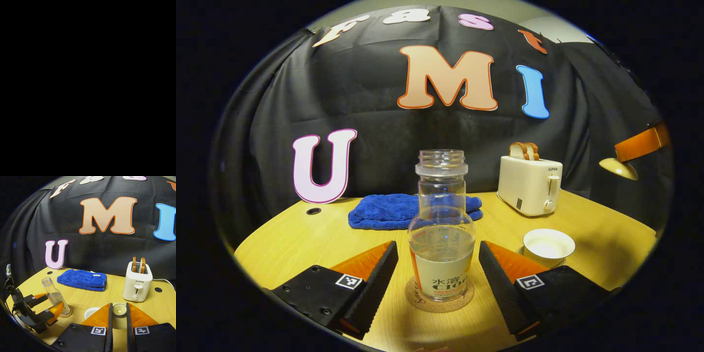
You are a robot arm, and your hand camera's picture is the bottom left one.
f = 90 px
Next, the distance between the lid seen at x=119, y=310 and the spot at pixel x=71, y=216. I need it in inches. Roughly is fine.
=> 29 inches
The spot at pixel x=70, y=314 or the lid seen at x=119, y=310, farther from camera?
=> the spot at pixel x=70, y=314
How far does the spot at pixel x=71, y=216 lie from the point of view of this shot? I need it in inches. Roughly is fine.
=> 23 inches
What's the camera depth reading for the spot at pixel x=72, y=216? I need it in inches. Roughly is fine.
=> 23 inches
